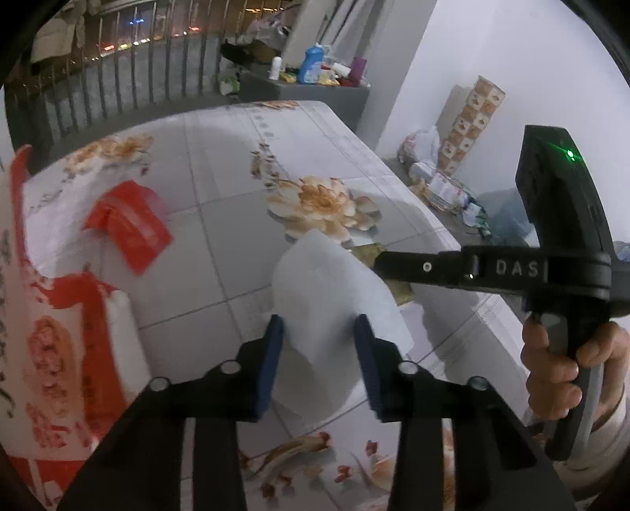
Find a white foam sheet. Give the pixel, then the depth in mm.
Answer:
(335,291), 120 mm

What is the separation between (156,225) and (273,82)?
2.972 ft

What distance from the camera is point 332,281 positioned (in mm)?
122

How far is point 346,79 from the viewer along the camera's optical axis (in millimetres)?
913

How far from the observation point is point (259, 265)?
0.169m

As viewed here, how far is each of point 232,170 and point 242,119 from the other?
0.431ft

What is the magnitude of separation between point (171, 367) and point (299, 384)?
3.00 inches

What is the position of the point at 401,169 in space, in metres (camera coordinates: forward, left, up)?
(1.332, -0.525, 0.579)

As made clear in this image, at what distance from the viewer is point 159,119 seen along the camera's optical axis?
0.873 feet

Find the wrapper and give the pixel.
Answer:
[370,251]

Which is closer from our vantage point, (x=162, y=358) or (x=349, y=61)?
(x=162, y=358)

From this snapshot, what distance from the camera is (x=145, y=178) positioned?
19.5 centimetres

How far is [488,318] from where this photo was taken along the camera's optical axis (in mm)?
185

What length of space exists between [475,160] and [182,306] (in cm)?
174.0

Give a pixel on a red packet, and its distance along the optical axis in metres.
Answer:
(130, 224), 0.136 metres

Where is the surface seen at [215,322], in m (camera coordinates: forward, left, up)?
(0.137, 0.062, -0.036)

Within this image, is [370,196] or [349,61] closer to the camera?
[370,196]

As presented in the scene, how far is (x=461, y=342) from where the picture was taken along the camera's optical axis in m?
0.164

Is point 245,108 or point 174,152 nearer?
point 174,152

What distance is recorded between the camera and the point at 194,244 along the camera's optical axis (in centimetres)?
16.6
